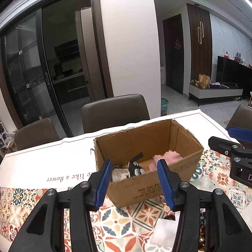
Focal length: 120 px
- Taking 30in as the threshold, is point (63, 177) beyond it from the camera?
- no
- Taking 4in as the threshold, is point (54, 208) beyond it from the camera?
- no
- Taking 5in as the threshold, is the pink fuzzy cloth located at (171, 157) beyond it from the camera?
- yes
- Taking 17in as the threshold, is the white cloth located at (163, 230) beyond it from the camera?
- no
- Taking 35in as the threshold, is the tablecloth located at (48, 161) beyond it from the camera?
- no
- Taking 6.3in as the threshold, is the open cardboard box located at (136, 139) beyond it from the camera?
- yes
